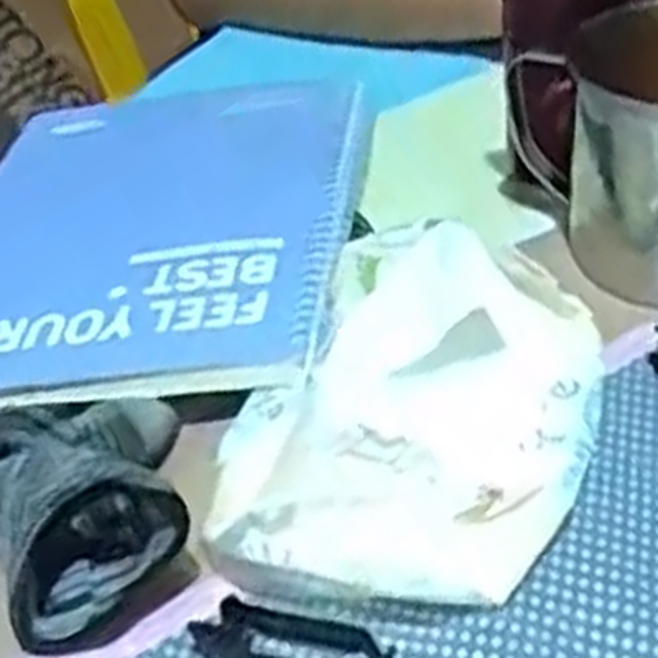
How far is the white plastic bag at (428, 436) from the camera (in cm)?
40.5
